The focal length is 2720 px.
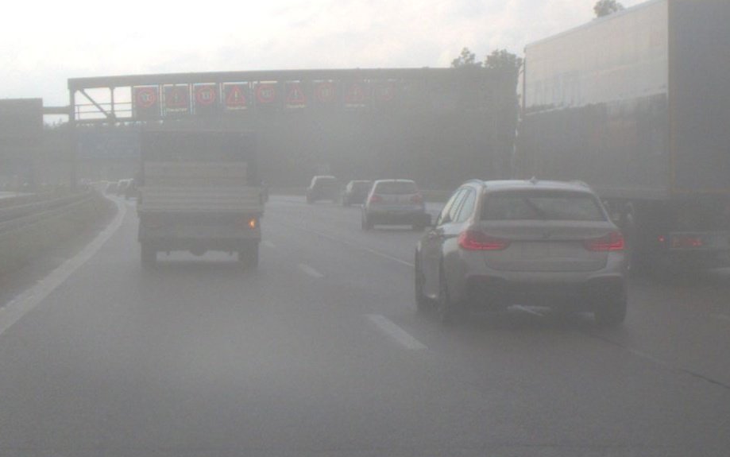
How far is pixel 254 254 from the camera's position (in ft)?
142

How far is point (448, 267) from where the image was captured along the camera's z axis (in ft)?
83.9

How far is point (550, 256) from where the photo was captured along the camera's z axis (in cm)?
2546

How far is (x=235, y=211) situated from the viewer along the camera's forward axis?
45771mm

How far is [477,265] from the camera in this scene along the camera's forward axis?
1008 inches

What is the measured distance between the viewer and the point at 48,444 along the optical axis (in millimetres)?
14479

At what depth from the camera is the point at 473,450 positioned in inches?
567

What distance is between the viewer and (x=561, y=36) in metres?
36.3

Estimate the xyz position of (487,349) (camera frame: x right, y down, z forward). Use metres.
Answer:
(1.13, 1.11, 25.36)

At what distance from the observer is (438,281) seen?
25449 mm
